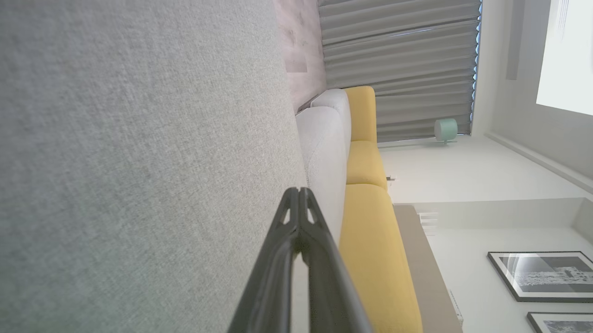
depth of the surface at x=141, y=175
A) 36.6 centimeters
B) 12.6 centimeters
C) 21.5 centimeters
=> B
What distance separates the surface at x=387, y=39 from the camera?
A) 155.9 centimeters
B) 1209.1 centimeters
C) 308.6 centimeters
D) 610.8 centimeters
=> C
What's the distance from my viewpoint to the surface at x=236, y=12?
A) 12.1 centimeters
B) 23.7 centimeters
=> B
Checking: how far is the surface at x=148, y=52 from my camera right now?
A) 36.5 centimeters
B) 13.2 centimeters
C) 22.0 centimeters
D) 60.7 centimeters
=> B
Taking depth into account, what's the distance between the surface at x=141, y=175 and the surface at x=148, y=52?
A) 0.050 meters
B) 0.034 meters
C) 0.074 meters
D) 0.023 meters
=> C
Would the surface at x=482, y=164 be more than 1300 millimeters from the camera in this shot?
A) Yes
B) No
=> A
